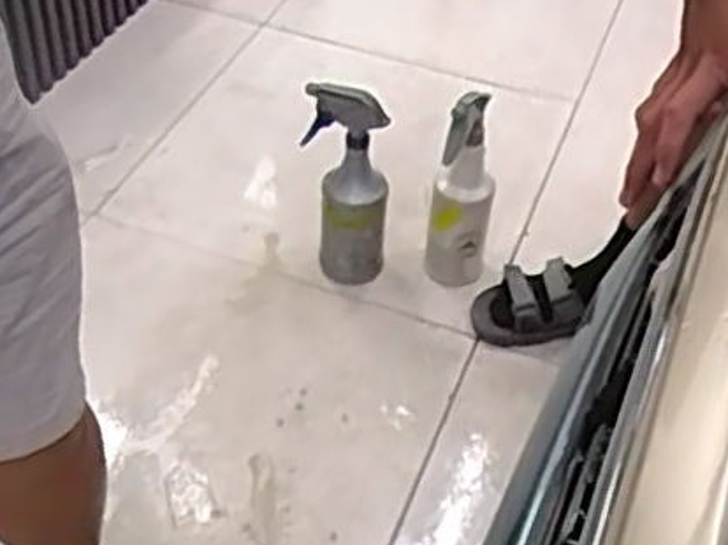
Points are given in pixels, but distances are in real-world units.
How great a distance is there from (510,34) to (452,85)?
0.85 meters

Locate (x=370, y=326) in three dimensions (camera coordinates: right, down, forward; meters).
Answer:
(0.009, 0.074, 1.467)

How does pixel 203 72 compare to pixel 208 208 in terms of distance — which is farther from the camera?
pixel 203 72

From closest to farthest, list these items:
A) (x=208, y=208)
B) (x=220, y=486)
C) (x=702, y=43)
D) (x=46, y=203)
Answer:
(x=702, y=43)
(x=46, y=203)
(x=220, y=486)
(x=208, y=208)

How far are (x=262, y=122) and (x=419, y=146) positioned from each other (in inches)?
10.72

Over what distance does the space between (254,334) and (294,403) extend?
145 mm

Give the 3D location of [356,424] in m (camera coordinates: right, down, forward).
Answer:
(-0.010, 0.191, 1.329)

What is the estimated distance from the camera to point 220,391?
1375mm

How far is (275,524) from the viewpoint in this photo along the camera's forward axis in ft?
3.98

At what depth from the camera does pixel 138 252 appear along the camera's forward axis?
4.974 feet

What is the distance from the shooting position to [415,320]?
1466 mm

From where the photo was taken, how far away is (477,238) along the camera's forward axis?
58.30 inches

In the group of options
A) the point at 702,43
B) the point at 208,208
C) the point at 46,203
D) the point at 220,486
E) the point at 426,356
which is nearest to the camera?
the point at 702,43

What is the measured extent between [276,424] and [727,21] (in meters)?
0.92

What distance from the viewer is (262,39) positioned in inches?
75.30

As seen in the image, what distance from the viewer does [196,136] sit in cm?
174.5

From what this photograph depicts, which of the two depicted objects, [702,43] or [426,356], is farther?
[426,356]

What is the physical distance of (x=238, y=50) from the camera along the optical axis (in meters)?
1.90

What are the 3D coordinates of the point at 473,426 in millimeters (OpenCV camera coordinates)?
(137, 192, 1318)

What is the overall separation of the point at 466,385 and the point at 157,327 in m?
0.43

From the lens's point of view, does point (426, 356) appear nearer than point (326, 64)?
Yes

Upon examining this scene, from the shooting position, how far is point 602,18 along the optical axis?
8.815ft

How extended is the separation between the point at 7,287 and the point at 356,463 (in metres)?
0.70
